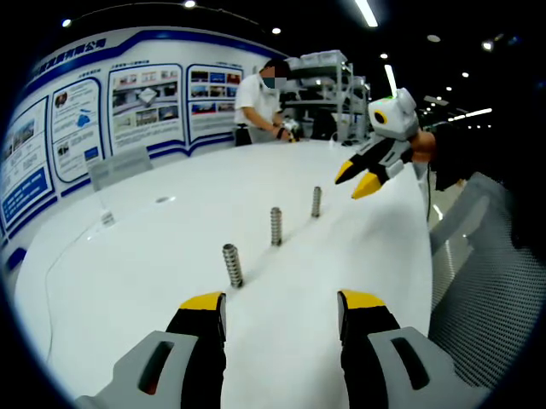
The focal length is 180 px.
The spot at pixel 240,142 and the person at 257,97 differ in depth, and the closer of them is the person at 257,97.
The spot at pixel 311,192 lies at roughly 44.6 centimeters from the camera.
The distance from the camera to the spot at pixel 288,357 is 11.9 centimeters.
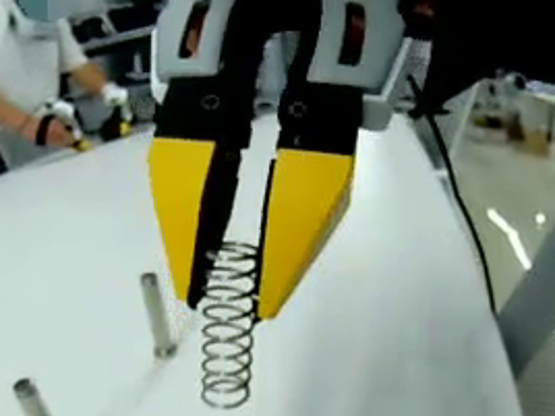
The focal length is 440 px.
The person at 23,58 and the spot at pixel 27,390 differ in depth, and the closer of them is the spot at pixel 27,390.
The spot at pixel 168,224 lies at roughly 12.0 centimeters from the camera.
The distance from the camera to the spot at pixel 394,189 is 62.1 centimeters.
